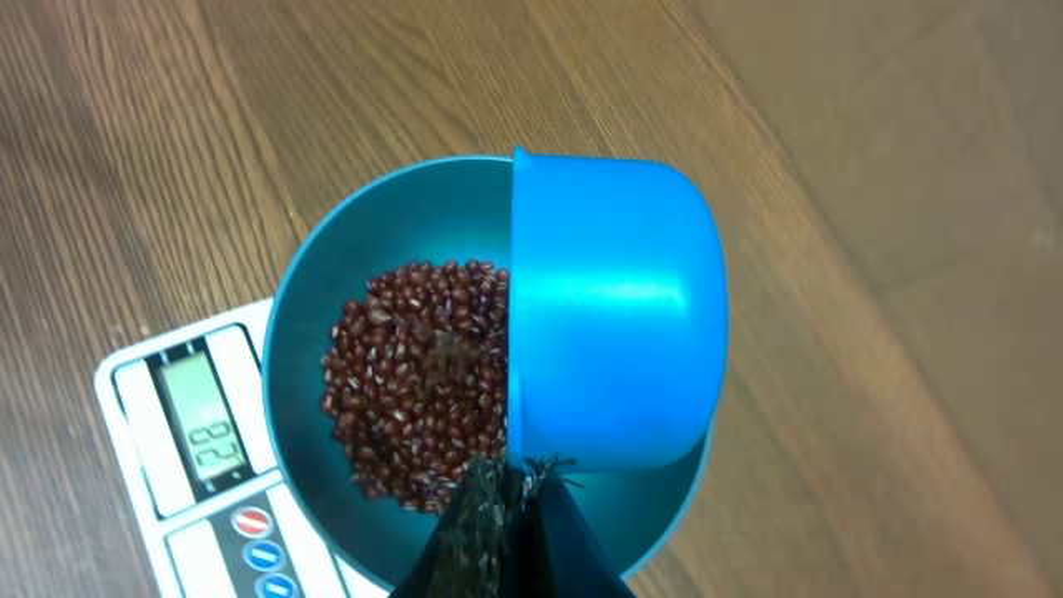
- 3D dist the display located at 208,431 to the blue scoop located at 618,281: 20.5 cm
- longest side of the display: 5.2 cm
